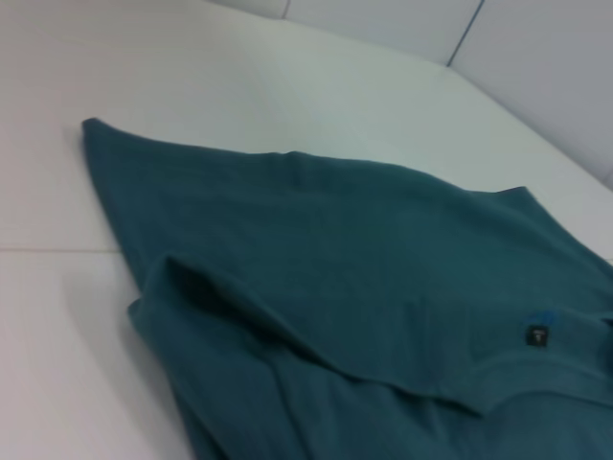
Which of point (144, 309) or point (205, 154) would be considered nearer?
point (144, 309)

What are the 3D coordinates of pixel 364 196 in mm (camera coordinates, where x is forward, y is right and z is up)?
(528, 58, 34)

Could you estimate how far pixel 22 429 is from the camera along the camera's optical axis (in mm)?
239

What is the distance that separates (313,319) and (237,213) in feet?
0.36

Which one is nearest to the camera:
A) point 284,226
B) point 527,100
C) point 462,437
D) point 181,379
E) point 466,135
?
point 181,379

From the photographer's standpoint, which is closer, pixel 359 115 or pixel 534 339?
pixel 534 339

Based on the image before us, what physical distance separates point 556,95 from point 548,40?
0.10 metres

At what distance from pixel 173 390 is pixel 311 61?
645 mm

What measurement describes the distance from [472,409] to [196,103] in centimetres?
37.5

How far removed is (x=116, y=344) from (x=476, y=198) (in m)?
0.41

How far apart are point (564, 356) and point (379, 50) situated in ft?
2.46

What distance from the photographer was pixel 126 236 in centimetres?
35.9

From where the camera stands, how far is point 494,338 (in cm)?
42.7

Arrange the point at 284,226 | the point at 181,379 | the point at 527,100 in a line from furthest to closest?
the point at 527,100 → the point at 284,226 → the point at 181,379

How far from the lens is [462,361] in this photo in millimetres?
389

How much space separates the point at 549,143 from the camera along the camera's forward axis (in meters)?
1.00

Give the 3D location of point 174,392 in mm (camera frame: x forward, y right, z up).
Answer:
(281, -60, -76)

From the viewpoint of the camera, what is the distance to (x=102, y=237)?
0.35 meters

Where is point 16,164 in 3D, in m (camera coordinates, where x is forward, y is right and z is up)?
(0.378, -0.182, 0.045)

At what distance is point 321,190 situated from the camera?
510 mm

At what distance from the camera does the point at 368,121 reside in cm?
72.3

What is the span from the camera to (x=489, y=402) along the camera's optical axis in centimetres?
36.7
